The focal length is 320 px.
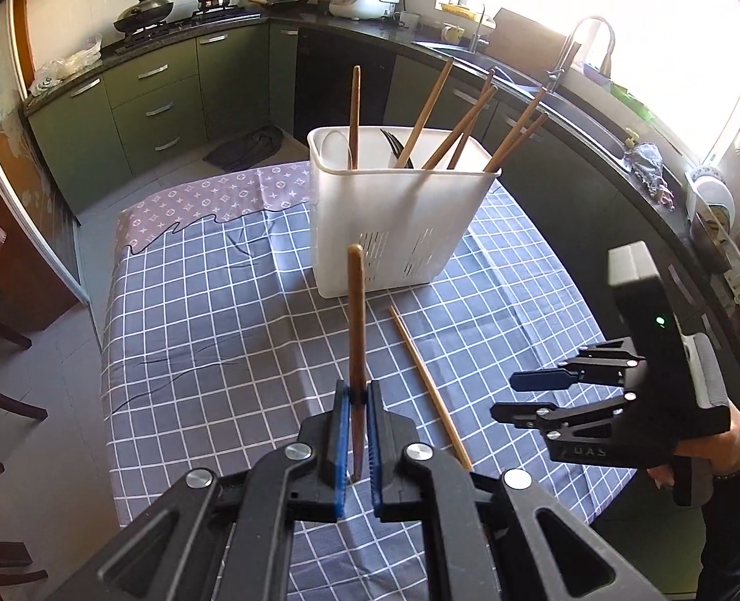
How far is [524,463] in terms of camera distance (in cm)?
25.4

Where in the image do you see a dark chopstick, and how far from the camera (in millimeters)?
[356, 332], 107 millimeters

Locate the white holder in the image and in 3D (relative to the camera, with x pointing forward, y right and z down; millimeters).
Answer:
(400, 235), at (253, 25, -53)

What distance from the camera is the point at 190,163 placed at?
4.795ft

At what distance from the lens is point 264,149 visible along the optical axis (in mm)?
1571

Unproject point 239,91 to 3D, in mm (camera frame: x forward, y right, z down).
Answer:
(1327, -688, -1147)

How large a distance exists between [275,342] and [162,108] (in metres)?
1.569

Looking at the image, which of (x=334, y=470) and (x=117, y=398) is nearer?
(x=334, y=470)

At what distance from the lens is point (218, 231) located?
34.1 centimetres

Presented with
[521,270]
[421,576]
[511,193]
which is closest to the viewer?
[421,576]

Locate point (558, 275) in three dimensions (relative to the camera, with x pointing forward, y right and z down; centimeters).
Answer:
(40.0, 27.5, -3.9)

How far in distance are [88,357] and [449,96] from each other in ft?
5.129

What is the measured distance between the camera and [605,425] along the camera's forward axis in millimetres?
132

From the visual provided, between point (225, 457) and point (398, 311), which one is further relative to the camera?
point (398, 311)

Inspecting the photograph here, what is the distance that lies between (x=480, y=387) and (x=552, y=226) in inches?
28.27

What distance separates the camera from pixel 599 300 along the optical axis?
0.763m

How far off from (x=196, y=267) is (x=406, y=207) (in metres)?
0.235

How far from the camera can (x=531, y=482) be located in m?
0.064

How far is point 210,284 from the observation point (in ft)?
0.990
